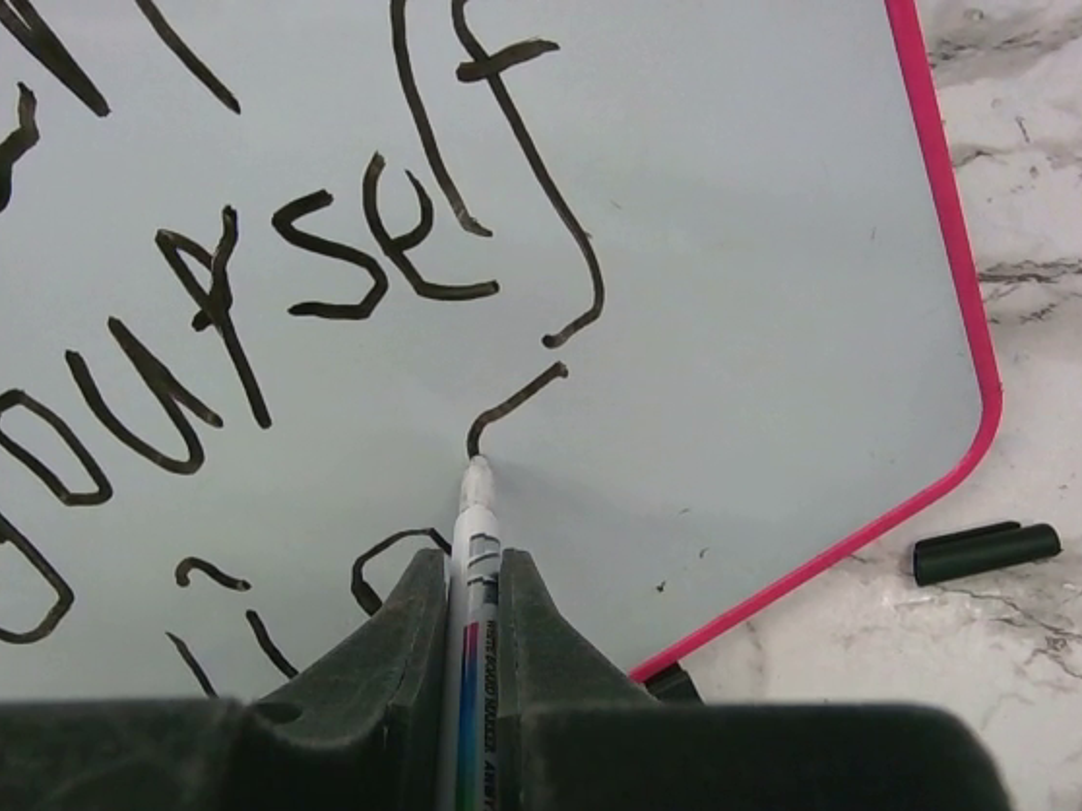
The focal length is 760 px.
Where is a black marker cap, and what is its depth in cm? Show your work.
Location: (986, 553)
Edges: (912, 565), (1056, 533)
Size in the image = √((1056 - 912)² + (565 - 533)²) = 148 px
Physical size ≈ 4.2 cm
Distance = focal length · physical size / size in the image = 760 · 4.2 / 148 = 21.6 cm
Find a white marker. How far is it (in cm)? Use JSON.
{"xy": [474, 534], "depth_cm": 15.6}
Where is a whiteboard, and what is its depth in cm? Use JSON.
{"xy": [759, 214], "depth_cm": 17.2}
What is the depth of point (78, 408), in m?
0.161
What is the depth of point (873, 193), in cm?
17.4
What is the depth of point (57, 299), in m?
0.151
